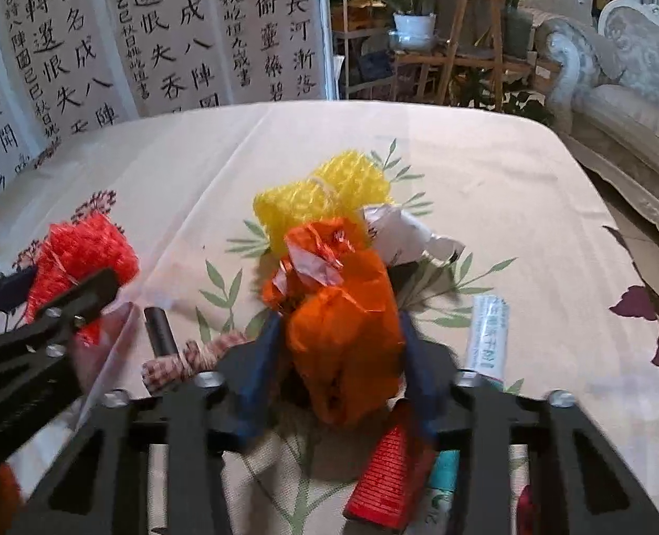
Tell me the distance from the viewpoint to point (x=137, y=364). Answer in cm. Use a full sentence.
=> The depth of point (x=137, y=364) is 14.9 cm.
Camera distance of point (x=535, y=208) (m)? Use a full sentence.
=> Point (x=535, y=208) appears at a camera distance of 0.201 m.
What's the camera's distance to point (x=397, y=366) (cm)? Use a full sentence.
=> Point (x=397, y=366) sits 10.6 cm from the camera.
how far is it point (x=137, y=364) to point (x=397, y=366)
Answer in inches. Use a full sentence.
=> As the crow flies, point (x=137, y=364) to point (x=397, y=366) is 5.4 in.
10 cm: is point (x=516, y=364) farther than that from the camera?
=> Yep
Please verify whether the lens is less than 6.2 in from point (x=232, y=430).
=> Yep
